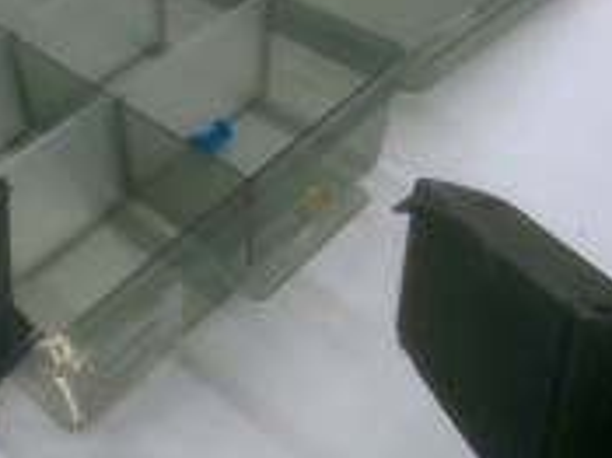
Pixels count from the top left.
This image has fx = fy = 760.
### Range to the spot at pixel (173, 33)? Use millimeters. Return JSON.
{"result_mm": 270}

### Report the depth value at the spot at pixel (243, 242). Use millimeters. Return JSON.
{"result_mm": 176}

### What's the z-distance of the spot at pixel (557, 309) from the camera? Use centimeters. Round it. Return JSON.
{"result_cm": 8}

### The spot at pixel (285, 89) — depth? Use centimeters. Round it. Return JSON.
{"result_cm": 25}

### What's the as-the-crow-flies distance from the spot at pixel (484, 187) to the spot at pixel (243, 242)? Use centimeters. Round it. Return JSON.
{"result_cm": 9}

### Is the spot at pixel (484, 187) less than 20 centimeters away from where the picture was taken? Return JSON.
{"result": false}

